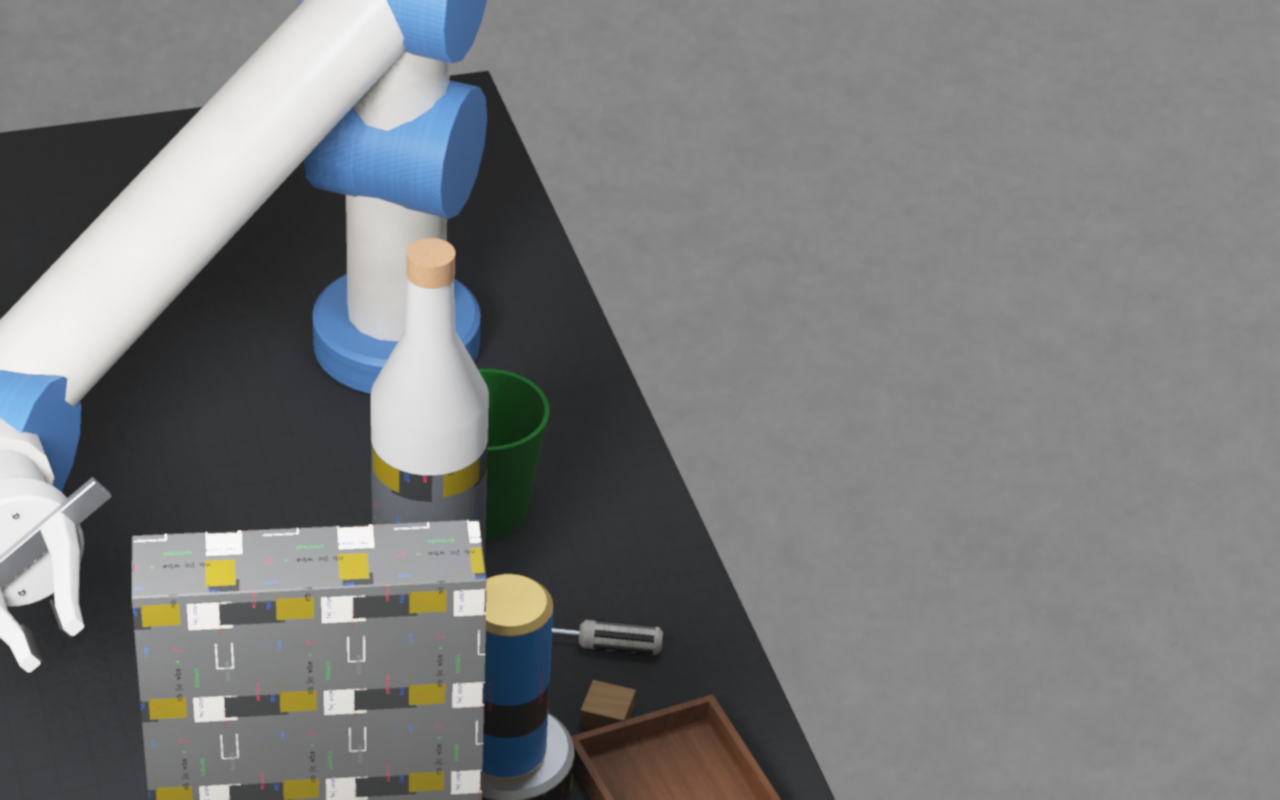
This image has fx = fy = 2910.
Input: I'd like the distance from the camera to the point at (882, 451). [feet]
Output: 11.0 ft
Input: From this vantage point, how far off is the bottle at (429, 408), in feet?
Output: 6.1 ft
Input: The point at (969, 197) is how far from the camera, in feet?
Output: 12.3 ft
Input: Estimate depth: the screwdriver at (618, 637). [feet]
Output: 6.4 ft
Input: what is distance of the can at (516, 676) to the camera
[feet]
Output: 5.8 ft
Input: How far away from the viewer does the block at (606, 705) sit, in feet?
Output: 6.3 ft
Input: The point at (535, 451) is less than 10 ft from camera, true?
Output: Yes
